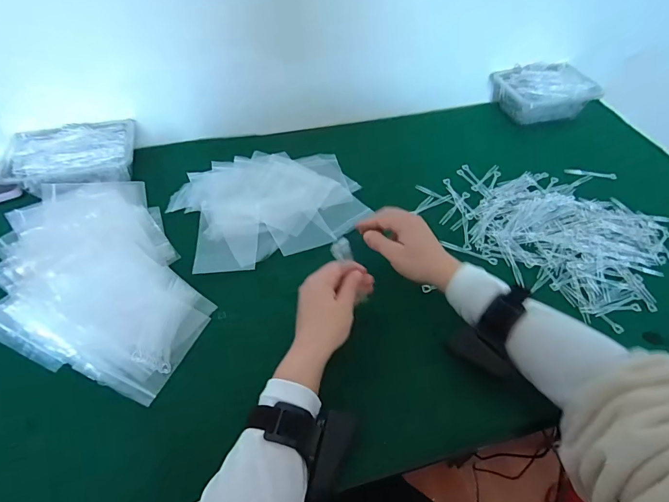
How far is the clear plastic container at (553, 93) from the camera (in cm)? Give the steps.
Edges: (493, 100), (599, 85)
Actual size: about 20.8 cm
Size in pixels = sqrt((599 - 493)^2 + (100 - 85)^2) = 107 px
Focal length: about 380 px
Distance = focal length * actual size / size in pixels = 380 * 20.8 / 107 = 73.9 cm
